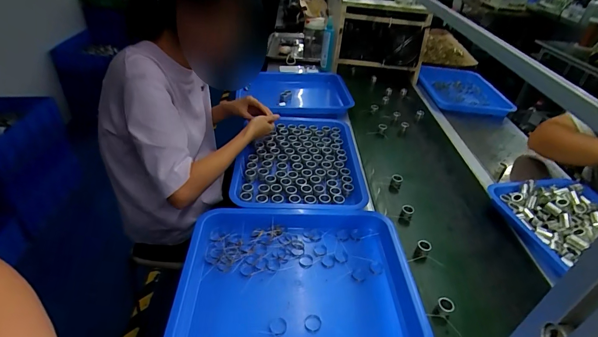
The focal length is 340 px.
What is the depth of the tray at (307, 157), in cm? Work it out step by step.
Opposite edges: (228, 191), (368, 192)
Actual size ≈ 34.4 cm
Size in the image = √((368 − 228)² + (192 − 191)²) = 140 px
Distance from the camera = focal length × actual size ÷ size in the image = 340 × 34.4 ÷ 140 = 83.5 cm
